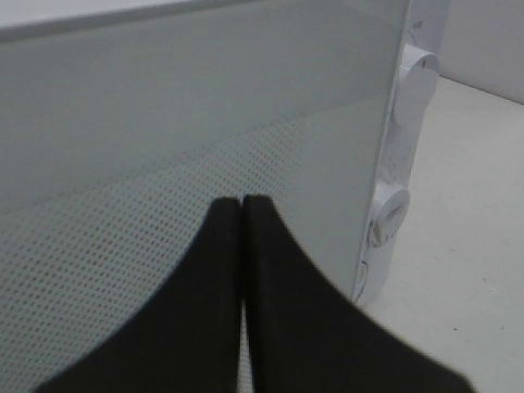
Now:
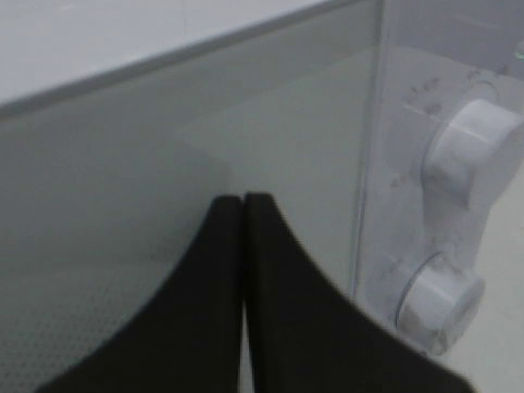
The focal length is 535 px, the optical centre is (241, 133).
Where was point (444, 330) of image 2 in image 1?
[377, 223]
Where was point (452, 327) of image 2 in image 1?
[384, 223]
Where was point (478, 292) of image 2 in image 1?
[404, 201]
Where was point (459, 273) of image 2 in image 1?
[390, 184]
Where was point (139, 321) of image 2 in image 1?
on the gripper
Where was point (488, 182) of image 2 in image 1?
[407, 102]
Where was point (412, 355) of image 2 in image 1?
on the gripper
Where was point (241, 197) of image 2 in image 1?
moved
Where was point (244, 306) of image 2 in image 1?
on the gripper
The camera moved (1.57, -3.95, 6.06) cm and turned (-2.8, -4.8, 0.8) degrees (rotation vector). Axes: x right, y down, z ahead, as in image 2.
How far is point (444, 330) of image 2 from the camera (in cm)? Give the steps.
Match in image 1: (377, 223)
Lens distortion: small
Corrected for the turn = (377, 223) rotated by (2.8, 4.8, -0.8) degrees = (426, 196)
Shift in y = 196 - 330 = -134 px
Pixels from centre = 196 - 133 = 63 px
Depth = (focal length * move down - pixels from centre * move ahead) / shift = (535 * (-3.95) - 63 * 6.06) / (-134) = (-2113.25 - 381.78) / (-134) = -2495.03 / (-134) = 18.6 cm
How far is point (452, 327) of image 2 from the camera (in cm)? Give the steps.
Match in image 1: (384, 223)
Lens distortion: small
Corrected for the turn = (384, 223) rotated by (2.8, 4.8, -0.8) degrees = (433, 196)
Shift in y = 196 - 327 = -131 px
Pixels from centre = 196 - 133 = 63 px
Depth = (focal length * move down - pixels from centre * move ahead) / shift = (535 * (-3.95) - 63 * 6.06) / (-131) = (-2113.25 - 381.78) / (-131) = -2495.03 / (-131) = 19.0 cm
